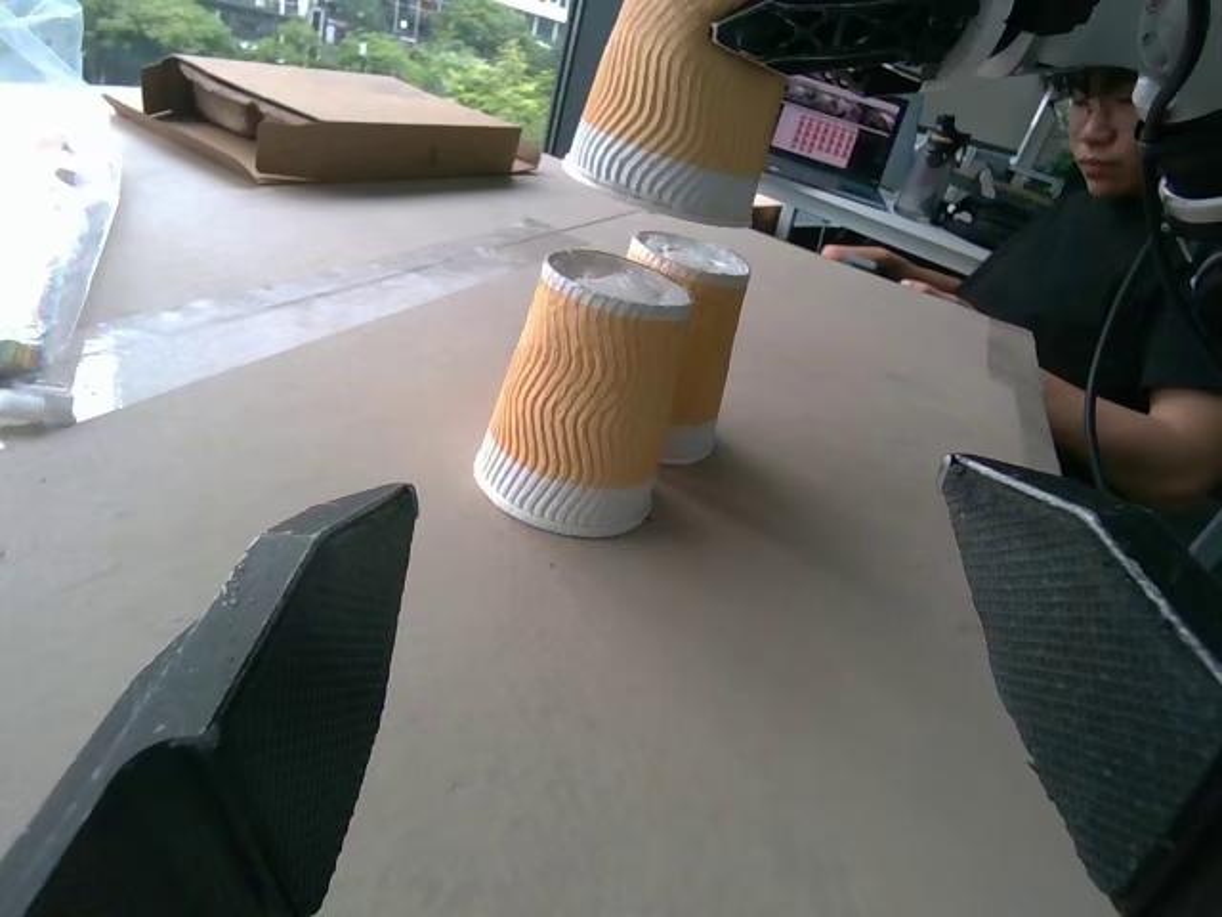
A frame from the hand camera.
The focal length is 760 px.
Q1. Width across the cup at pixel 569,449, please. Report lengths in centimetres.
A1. About 6 cm

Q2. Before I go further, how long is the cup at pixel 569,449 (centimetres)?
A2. About 10 cm

